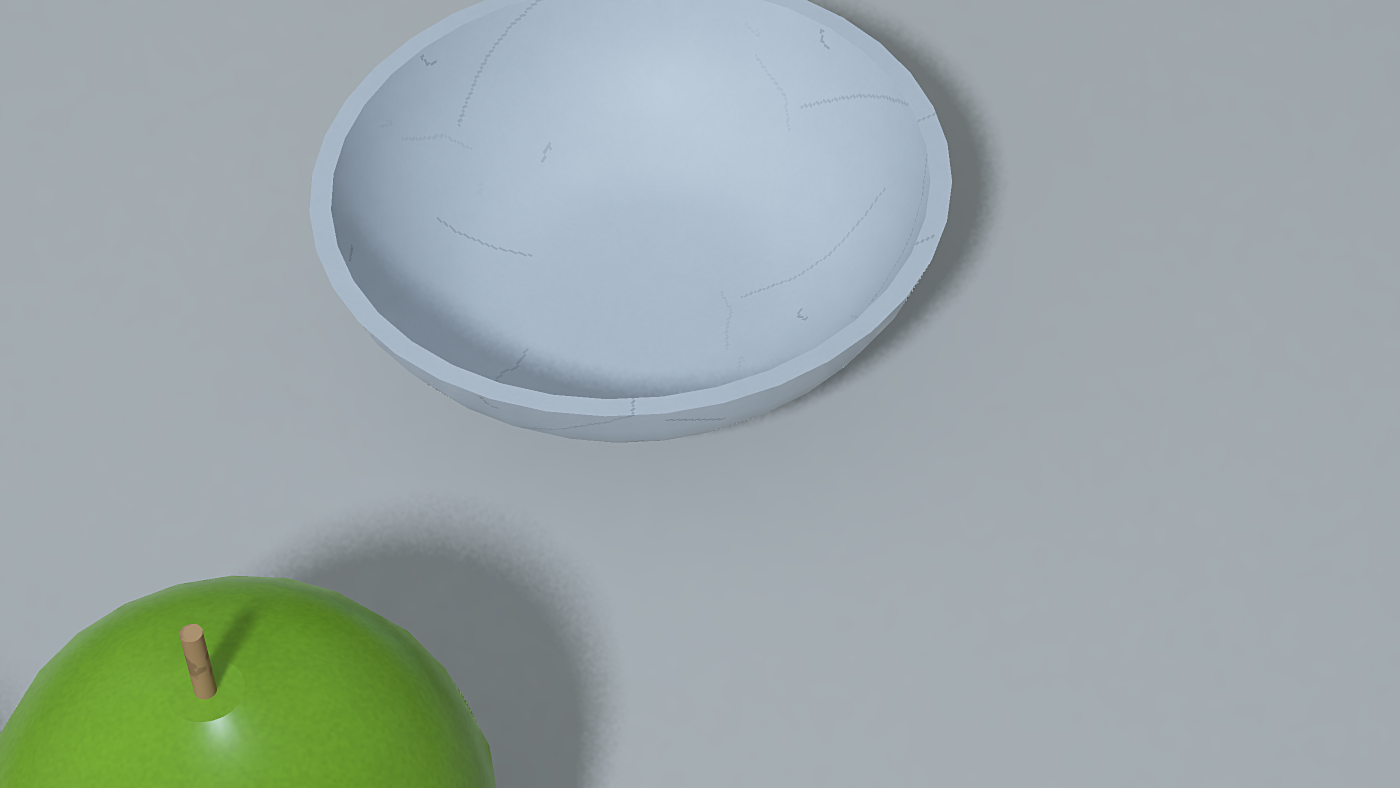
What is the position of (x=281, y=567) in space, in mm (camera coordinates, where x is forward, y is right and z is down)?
(424, -57, 24)

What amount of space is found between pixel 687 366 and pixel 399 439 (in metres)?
0.042

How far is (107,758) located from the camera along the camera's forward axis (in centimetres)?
33.7

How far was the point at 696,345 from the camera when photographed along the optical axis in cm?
44.3

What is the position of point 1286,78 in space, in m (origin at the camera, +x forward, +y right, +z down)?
(0.483, 0.091, -0.049)

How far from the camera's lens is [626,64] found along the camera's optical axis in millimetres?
468

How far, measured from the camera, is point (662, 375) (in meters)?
0.440

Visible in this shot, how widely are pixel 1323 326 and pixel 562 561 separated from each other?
4.54 inches

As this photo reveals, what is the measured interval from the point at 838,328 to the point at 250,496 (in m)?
0.085

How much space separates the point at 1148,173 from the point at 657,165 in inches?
2.91

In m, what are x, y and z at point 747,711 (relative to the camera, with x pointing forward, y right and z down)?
(0.405, 0.006, 0.041)

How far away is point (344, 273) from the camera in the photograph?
1.394 ft

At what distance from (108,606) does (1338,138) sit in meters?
0.196

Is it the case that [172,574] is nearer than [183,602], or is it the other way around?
[183,602]

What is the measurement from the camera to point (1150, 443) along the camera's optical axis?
433mm

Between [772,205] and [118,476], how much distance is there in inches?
4.06

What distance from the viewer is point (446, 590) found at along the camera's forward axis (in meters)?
0.420

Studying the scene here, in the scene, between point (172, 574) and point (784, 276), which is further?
point (784, 276)

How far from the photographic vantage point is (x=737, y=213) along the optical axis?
1.513 ft

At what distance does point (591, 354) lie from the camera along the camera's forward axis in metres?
0.443

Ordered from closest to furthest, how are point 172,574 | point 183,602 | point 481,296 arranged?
point 183,602 → point 172,574 → point 481,296

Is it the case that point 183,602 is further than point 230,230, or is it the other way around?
point 230,230

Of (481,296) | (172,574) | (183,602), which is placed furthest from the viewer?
(481,296)
